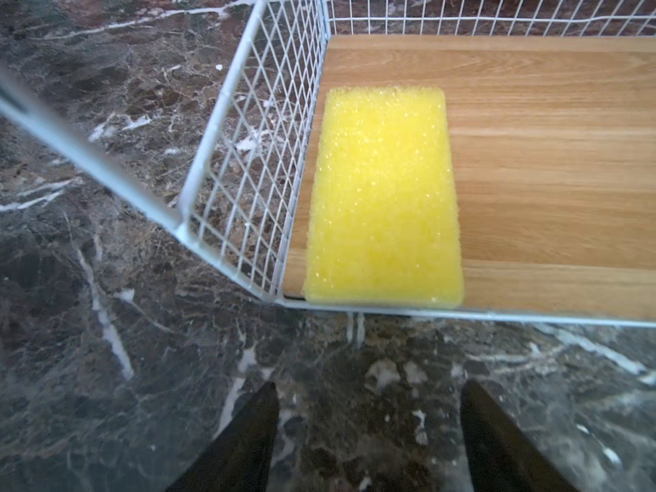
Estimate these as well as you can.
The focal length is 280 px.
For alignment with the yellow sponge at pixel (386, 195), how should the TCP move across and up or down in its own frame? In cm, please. Right: 0.9 cm, up: 4.5 cm
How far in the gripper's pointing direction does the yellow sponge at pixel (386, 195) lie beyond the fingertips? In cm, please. Approx. 6.5 cm
